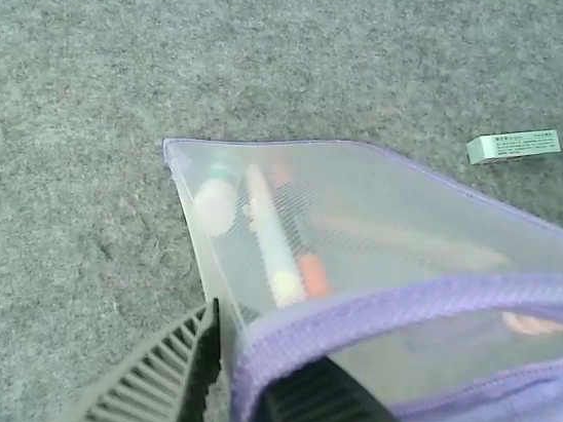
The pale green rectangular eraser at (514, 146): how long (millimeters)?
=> 62 mm
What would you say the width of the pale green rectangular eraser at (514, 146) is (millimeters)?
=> 17 mm
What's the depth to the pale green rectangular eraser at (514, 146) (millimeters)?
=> 309 mm
